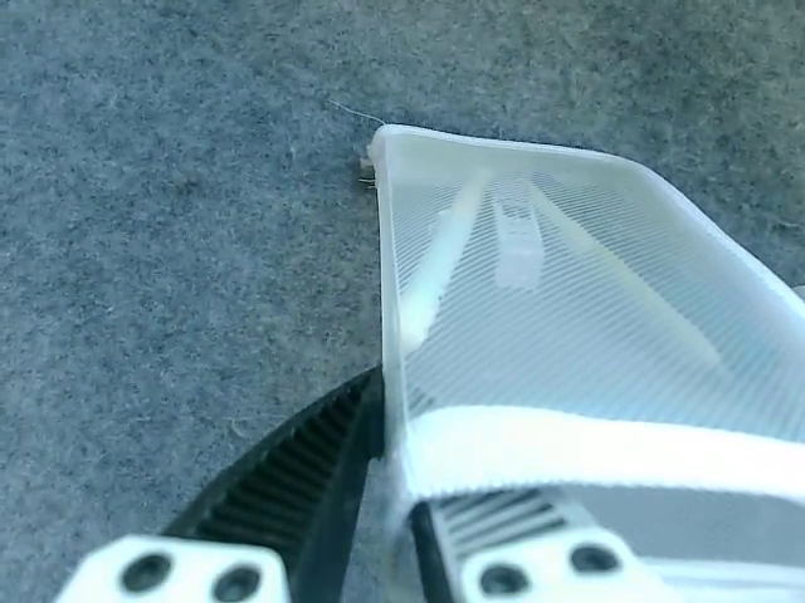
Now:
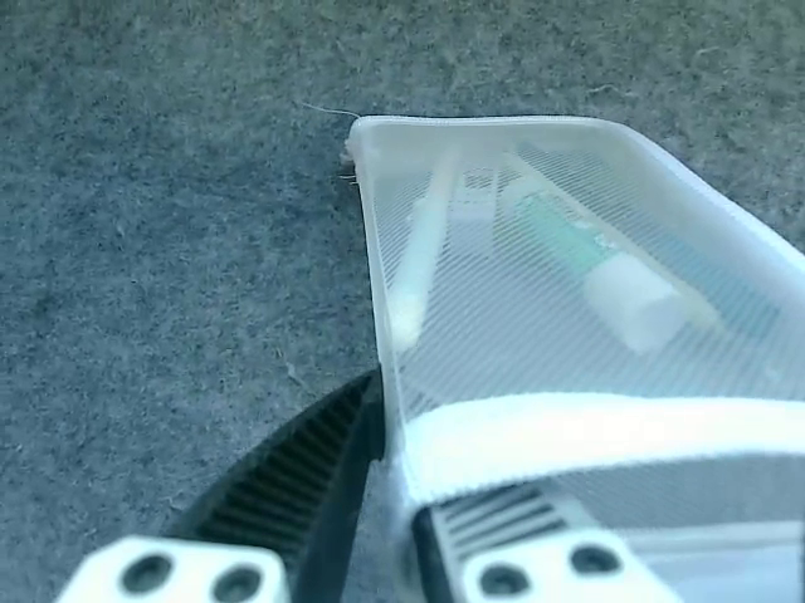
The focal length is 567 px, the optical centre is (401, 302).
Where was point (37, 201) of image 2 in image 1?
[224, 87]
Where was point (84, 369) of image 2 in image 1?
[203, 264]
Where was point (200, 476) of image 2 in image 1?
[269, 413]
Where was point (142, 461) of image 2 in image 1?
[221, 374]
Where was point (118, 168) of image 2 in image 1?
[314, 93]
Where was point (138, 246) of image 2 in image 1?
[302, 174]
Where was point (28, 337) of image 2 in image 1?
[162, 210]
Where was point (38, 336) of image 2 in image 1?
[172, 213]
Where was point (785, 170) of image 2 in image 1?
out of view
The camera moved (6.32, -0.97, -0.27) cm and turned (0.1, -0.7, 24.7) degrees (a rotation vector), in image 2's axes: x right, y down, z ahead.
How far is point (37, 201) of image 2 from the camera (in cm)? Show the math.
Match in image 1: (224, 87)
Lens distortion: small
Corrected for the turn = (224, 87) rotated by (-0.1, 0.7, -24.7) degrees = (159, 181)
Shift in x = 159 − 37 = 122 px
Pixels from centre = 159 − 401 = -242 px
Depth = (focal length × move right − pixels from centre × move ahead) ÷ shift = (567 × 6.32 − (-242) × (-0.27)) ÷ 122 = (3583.44 − 65.34) ÷ 122 = 3518.1 ÷ 122 = 28.8 cm
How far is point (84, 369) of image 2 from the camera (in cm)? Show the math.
Match in image 1: (203, 264)
Lens distortion: small
Corrected for the turn = (203, 264) rotated by (-0.1, 0.7, -24.7) degrees = (213, 350)
Shift in x = 213 − 84 = 129 px
Pixels from centre = 213 − 401 = -188 px
Depth = (focal length × move right − pixels from centre × move ahead) ÷ shift = (567 × 6.32 − (-188) × (-0.27)) ÷ 129 = (3583.44 − 50.76) ÷ 129 = 3532.68 ÷ 129 = 27.4 cm
